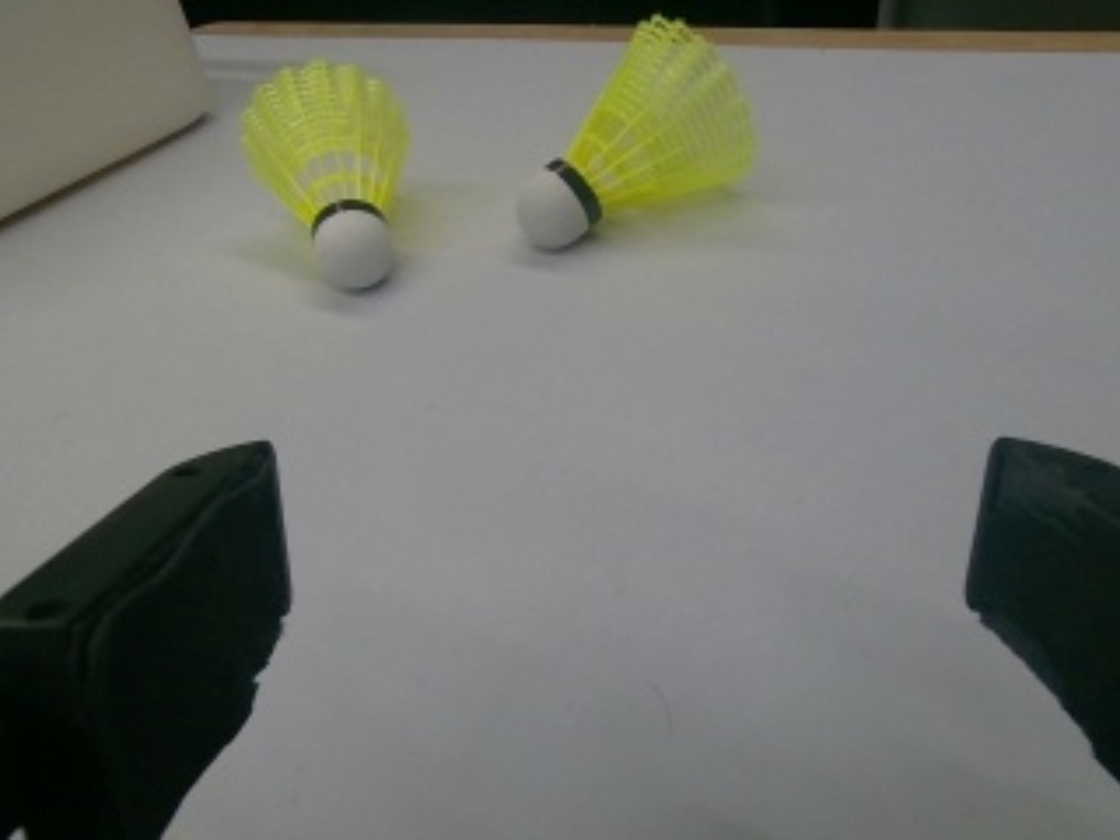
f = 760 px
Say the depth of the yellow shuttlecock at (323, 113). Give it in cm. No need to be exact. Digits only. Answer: 27
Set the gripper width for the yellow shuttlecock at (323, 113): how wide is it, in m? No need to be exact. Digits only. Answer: 0.06
